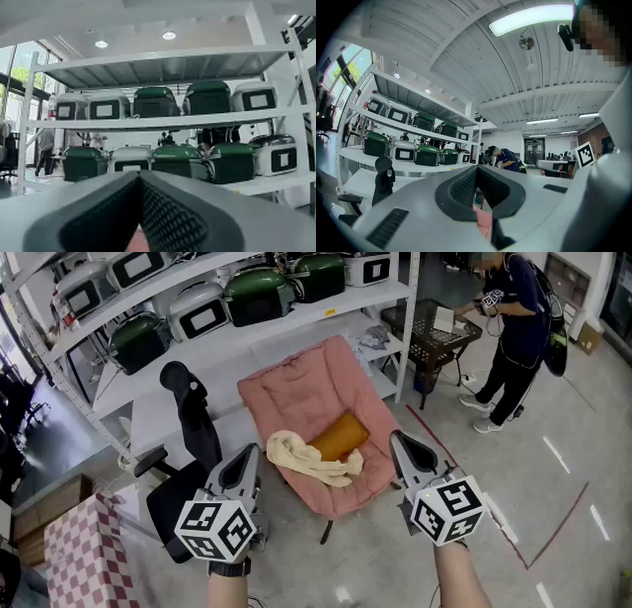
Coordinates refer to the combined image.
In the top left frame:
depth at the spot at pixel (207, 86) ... 3.6 ft
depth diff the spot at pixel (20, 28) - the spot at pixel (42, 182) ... 2.5 ft
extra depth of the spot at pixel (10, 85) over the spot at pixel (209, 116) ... 11.6 ft
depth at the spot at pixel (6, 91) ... 14.5 ft
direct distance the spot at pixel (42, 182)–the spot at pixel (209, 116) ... 3.7 ft
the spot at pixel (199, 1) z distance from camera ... 5.0 ft
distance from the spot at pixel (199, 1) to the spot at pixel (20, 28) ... 7.7 ft
